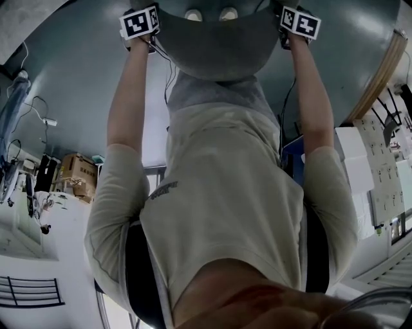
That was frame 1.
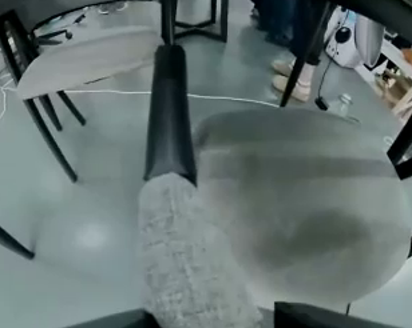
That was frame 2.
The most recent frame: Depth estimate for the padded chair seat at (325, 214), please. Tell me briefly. Maybe 26.4 cm.
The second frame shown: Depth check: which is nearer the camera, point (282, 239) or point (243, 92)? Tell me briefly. Looks like point (282, 239).
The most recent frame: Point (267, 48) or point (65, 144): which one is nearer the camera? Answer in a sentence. Point (65, 144) is nearer.
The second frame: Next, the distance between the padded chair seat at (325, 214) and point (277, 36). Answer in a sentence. It comes to 211.1 cm.
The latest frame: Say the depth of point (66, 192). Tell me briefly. Approximately 75.6 cm.
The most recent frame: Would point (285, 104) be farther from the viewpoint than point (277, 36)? Nope
